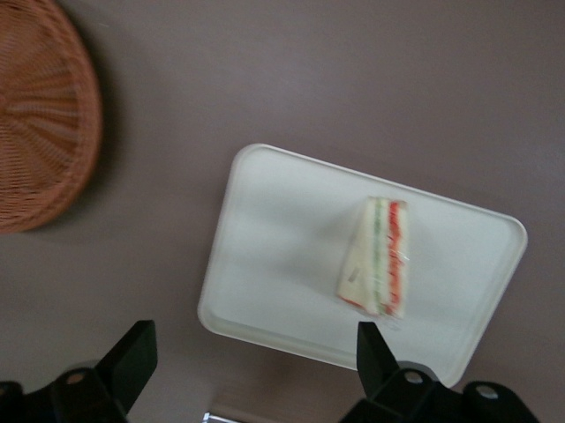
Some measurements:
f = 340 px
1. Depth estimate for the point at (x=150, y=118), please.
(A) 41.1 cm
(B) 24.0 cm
A
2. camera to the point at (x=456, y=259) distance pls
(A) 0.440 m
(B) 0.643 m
A
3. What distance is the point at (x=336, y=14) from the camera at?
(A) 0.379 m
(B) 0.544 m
A
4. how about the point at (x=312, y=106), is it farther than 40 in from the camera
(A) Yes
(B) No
B
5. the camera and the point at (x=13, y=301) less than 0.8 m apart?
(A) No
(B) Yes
B
